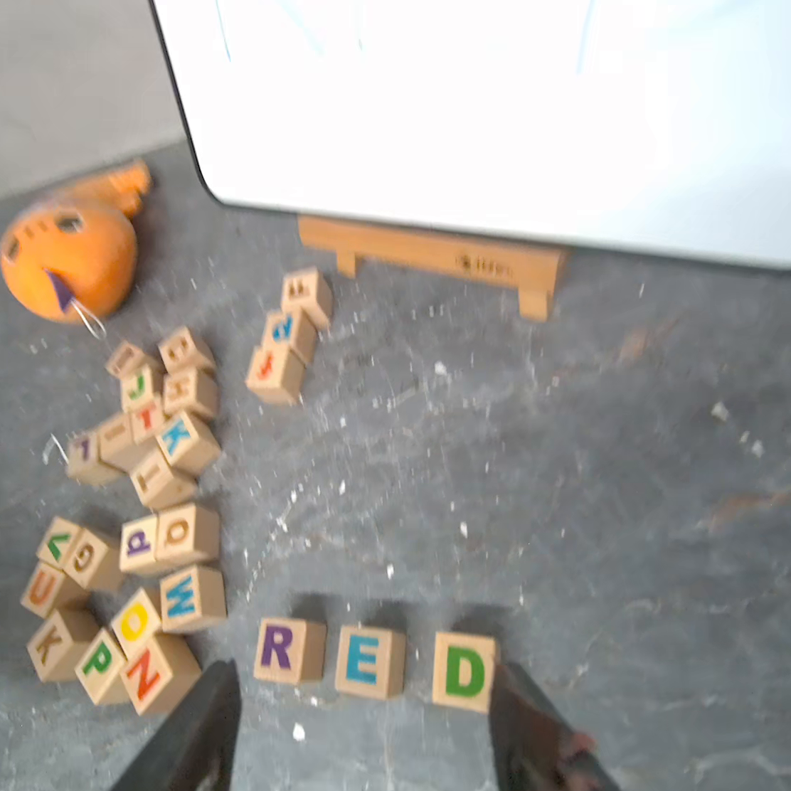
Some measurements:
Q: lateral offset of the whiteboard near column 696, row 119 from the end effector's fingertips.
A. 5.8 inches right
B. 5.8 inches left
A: A.
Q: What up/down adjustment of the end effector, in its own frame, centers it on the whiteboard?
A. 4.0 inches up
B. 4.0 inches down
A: A.
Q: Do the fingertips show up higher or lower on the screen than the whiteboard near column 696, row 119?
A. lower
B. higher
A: A.
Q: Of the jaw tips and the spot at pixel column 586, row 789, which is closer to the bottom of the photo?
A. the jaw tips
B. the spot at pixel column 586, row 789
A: B.
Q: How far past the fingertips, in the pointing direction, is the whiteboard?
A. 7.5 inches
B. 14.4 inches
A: A.
